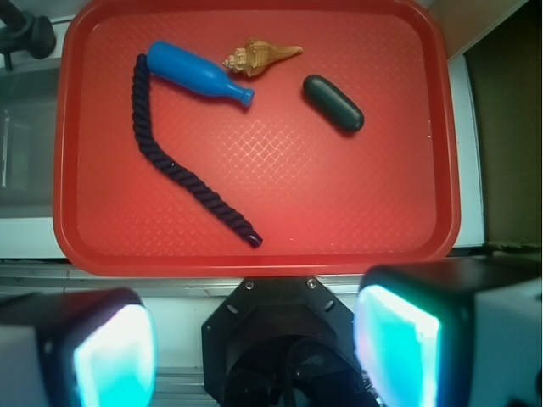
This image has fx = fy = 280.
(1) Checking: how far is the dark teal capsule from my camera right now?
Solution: 0.269m
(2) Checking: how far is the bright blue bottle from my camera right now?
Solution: 0.261m
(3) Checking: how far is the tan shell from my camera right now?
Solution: 0.262m
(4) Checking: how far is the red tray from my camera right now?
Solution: 0.279m
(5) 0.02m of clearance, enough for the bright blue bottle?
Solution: no
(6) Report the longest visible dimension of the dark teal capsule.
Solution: 0.073m
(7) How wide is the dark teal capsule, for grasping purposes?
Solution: 0.027m
